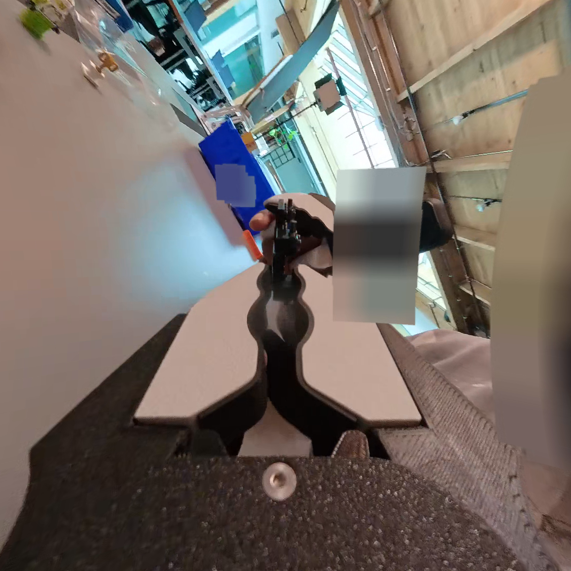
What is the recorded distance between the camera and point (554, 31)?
238.6 cm

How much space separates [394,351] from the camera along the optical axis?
8.1 cm

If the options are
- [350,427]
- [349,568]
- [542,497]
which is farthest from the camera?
[542,497]

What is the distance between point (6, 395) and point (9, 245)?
0.07m

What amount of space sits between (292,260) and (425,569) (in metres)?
0.26

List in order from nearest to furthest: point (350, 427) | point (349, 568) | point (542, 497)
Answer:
point (349, 568) < point (350, 427) < point (542, 497)

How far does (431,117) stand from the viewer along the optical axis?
14.751ft

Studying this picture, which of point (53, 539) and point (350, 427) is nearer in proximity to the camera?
point (53, 539)

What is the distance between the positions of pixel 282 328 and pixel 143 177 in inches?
11.70

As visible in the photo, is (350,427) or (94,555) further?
(350,427)

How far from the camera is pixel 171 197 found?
1.142 feet

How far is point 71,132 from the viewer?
218 millimetres

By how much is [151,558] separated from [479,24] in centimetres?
457.7

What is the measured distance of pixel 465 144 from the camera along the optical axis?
405.8cm

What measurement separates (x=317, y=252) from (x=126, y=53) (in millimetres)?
451

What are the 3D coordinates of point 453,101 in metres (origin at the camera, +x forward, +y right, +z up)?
(3.908, 2.303, 2.538)

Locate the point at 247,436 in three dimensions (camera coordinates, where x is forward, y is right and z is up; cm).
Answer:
(24.5, -3.4, -13.2)

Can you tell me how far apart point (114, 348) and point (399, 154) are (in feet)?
19.10

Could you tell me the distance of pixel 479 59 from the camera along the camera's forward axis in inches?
126.21

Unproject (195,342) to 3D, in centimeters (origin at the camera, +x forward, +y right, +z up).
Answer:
(8.2, -2.6, -1.7)

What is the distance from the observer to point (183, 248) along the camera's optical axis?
0.31m

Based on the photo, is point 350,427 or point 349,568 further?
point 350,427

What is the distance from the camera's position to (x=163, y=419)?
62 millimetres
